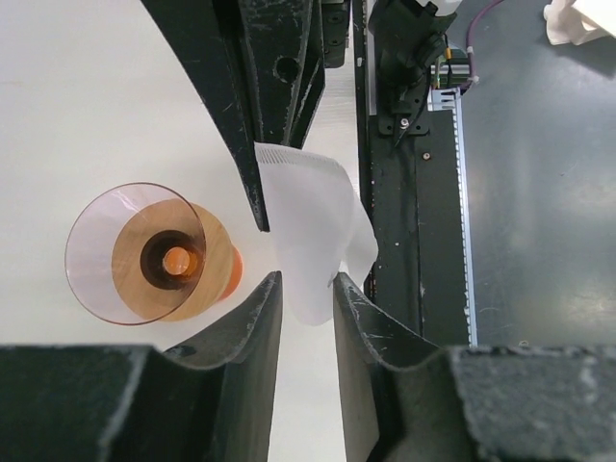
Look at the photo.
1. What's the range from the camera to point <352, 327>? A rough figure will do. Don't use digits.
Ninety millimetres.
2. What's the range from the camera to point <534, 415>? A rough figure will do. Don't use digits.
Thirty-one millimetres.
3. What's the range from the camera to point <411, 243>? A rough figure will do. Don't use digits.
Five hundred millimetres.
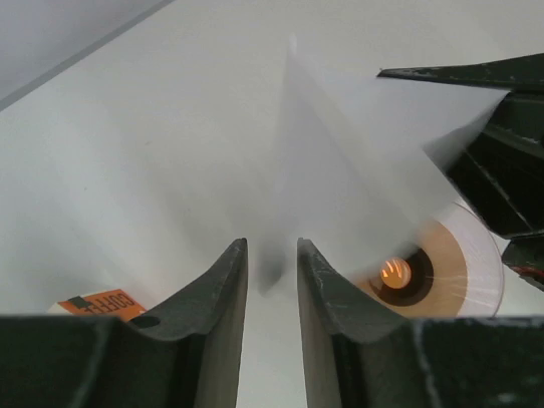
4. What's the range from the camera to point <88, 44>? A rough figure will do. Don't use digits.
Five hundred ninety-five millimetres.
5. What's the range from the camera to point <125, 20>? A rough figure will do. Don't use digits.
Five hundred ninety-six millimetres.
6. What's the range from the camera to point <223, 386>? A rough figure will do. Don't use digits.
Eighty-eight millimetres.
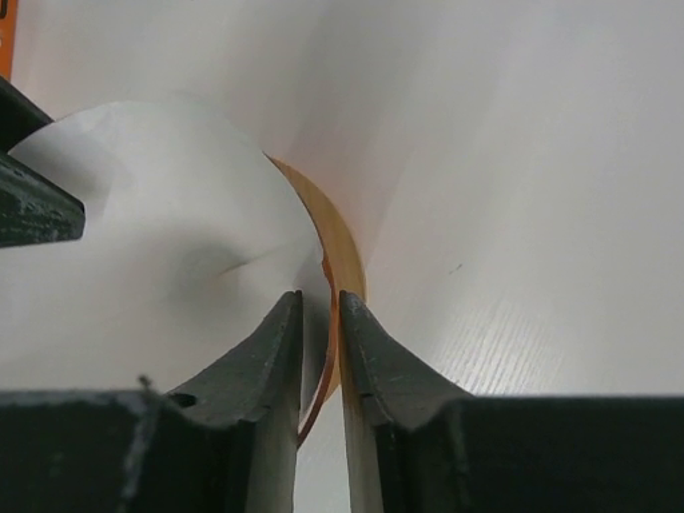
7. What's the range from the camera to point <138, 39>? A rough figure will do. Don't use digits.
Three hundred fifty-eight millimetres.
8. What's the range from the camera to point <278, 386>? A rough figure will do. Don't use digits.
Eighty-five millimetres.
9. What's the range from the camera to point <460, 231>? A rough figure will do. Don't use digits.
Three hundred thirty-four millimetres.
